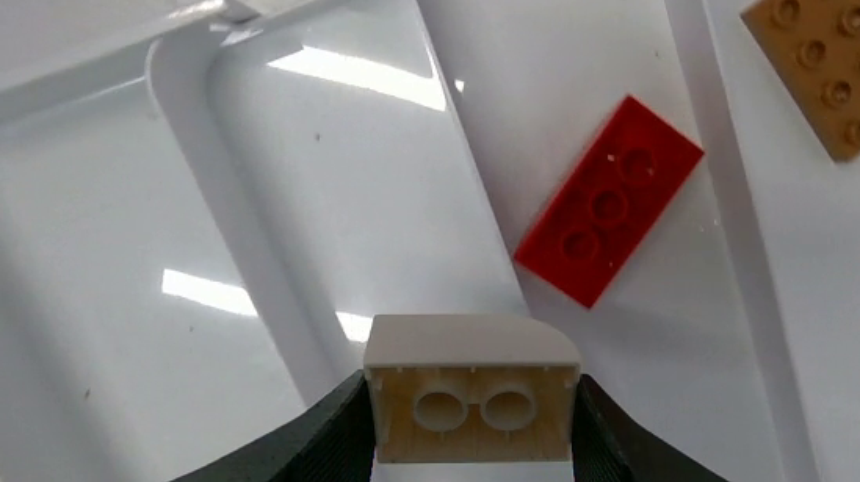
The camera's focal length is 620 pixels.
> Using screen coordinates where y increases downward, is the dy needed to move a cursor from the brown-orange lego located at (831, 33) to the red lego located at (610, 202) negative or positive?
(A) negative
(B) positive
(B) positive
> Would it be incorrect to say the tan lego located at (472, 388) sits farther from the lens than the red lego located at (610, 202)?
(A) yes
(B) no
(A) yes
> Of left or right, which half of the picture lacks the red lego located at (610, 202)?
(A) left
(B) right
(A) left
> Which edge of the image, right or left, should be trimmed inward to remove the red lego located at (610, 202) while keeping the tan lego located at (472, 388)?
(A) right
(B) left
(A) right
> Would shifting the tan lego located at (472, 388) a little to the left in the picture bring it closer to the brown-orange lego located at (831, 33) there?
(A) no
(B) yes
(A) no
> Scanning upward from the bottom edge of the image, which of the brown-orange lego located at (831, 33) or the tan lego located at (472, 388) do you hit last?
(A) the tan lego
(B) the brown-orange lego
(B) the brown-orange lego
